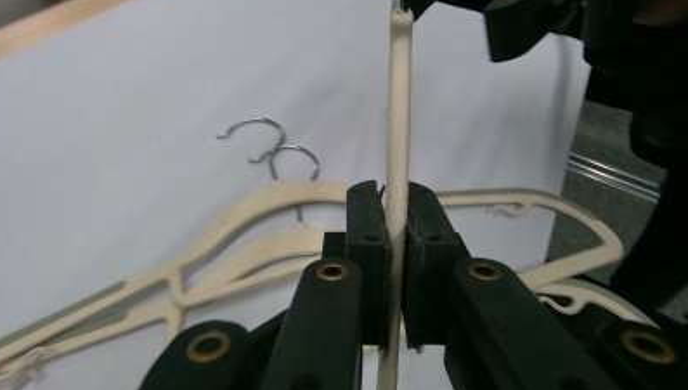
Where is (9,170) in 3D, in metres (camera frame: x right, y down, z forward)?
(-0.242, -0.018, 0.273)

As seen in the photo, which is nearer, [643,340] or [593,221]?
[643,340]

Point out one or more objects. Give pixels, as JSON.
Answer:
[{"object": "hanger", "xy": [397, 113]}]

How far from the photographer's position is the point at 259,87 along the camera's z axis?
347mm

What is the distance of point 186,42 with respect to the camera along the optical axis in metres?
0.387

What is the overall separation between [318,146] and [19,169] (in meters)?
0.218

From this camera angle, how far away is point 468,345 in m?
0.065

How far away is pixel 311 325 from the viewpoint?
5.7 cm

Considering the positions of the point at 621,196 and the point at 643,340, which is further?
the point at 621,196

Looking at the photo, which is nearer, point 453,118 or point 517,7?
point 517,7

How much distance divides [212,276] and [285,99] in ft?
0.580

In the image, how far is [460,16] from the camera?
44.6 centimetres

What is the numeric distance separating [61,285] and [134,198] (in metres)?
0.068

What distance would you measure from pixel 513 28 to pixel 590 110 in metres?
1.561

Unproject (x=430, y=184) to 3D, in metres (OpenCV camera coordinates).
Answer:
(0.065, -0.008, 0.284)

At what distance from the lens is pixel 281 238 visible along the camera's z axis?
9.70 inches

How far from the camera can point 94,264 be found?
231 millimetres

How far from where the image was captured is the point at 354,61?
14.97 inches
